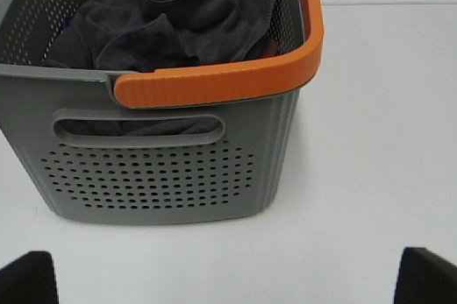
Along the gripper's pointing direction, the grey basket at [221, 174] lies ahead of the fingertips by 232mm.
